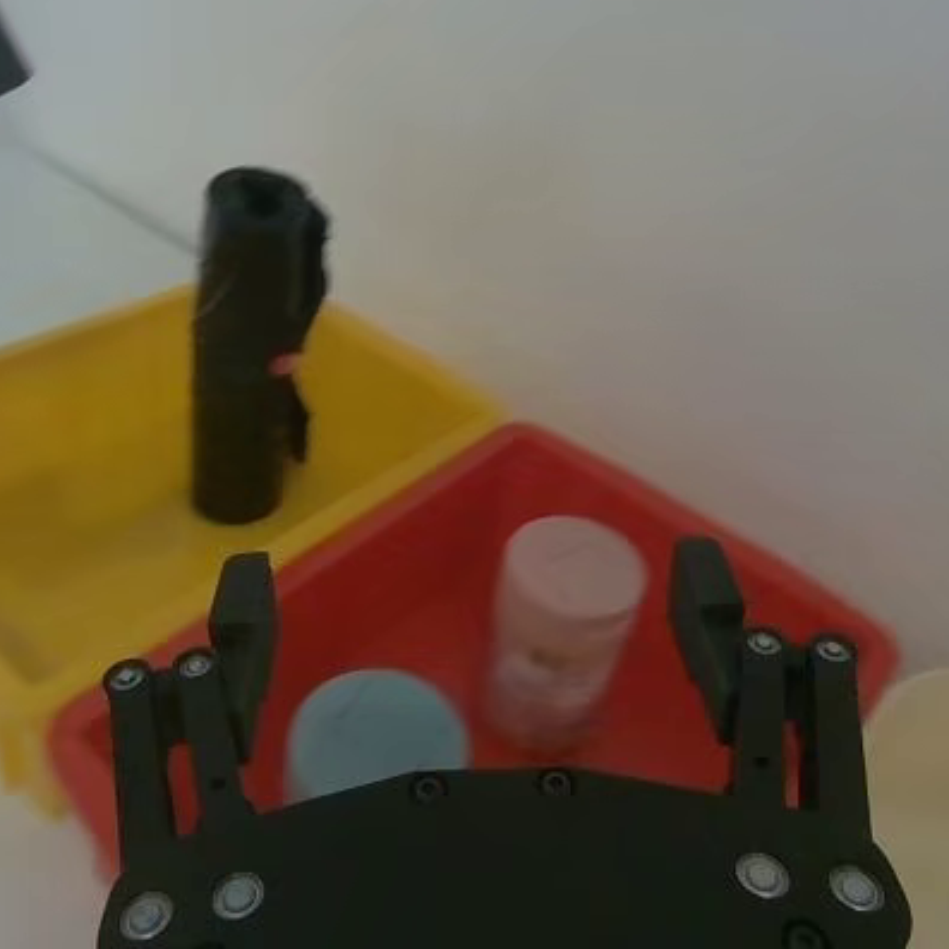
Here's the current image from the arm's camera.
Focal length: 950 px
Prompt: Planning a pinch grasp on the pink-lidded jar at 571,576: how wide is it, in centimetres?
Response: 4.6cm.

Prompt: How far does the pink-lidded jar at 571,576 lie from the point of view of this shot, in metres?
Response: 0.327m.

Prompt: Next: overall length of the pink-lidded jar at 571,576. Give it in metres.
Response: 0.088m.

